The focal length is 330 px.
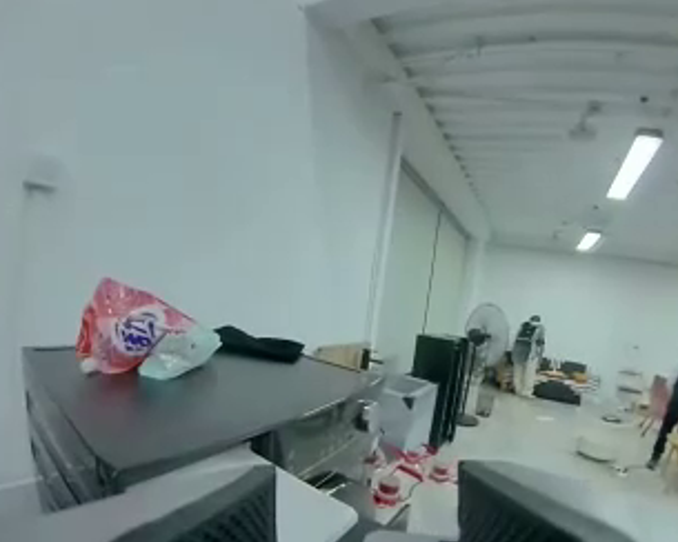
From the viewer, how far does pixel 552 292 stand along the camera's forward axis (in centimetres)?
465.3

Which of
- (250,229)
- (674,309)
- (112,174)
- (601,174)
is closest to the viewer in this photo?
(112,174)

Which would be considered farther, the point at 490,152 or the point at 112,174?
the point at 490,152

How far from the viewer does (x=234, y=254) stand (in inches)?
53.71

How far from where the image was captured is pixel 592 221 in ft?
13.501

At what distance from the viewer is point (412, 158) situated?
3.085 meters

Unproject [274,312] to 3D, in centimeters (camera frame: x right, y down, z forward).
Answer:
(-31.3, 19.7, 159.7)

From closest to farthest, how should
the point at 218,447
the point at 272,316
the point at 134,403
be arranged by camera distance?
the point at 218,447
the point at 134,403
the point at 272,316

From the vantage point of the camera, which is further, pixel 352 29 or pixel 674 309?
pixel 674 309

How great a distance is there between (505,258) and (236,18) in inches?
200.92

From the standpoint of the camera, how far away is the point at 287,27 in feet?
4.782

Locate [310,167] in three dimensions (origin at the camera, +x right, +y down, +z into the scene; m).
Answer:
(-0.155, -0.546, 1.736)

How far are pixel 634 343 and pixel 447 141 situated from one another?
13.565 ft

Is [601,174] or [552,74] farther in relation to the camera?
[601,174]

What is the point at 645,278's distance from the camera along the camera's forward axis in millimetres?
3999

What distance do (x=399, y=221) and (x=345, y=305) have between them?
1250 mm

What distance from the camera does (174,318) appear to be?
1.992ft

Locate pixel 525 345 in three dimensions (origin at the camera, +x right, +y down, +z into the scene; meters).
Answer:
(2.596, 1.019, 4.166)

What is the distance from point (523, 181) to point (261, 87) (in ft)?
11.190

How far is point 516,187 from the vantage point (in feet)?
12.716

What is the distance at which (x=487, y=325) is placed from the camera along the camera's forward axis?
12.203ft

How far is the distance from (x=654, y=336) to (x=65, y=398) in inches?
243.12

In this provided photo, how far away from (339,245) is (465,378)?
71.16 inches
